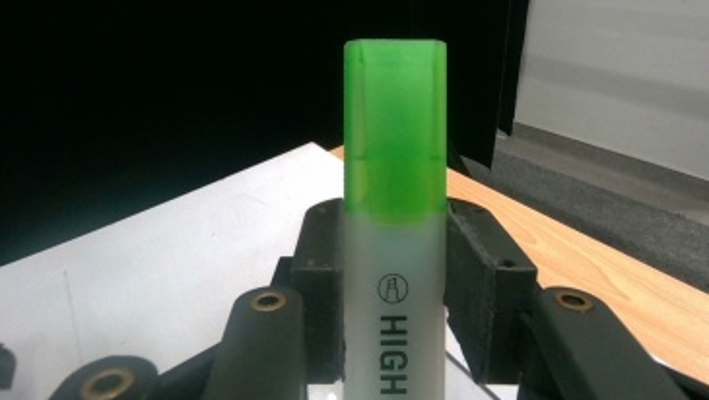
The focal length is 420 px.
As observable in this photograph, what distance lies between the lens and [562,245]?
37.5 centimetres

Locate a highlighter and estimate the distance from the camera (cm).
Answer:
[393,270], 8.8 cm

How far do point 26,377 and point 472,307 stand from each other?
0.349 metres

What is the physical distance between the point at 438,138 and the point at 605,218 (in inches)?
62.30

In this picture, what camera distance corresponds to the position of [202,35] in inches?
29.64

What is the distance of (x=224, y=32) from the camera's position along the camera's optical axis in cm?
78.0

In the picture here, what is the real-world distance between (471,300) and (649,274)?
1.115 feet

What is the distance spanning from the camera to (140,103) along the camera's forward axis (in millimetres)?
719

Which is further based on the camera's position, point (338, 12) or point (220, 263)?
point (338, 12)

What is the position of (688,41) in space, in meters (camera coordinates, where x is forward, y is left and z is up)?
(1.275, -1.011, 0.479)

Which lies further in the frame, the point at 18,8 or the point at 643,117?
the point at 643,117

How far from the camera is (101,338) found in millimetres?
315

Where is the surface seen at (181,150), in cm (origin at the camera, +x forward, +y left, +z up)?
(79.6, 32.5, 9.3)

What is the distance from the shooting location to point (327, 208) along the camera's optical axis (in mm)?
97

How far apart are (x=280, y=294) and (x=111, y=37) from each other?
2.397ft

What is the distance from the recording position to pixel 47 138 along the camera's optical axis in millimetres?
639

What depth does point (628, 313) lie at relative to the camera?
30.9 centimetres

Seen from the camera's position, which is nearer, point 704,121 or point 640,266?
point 640,266
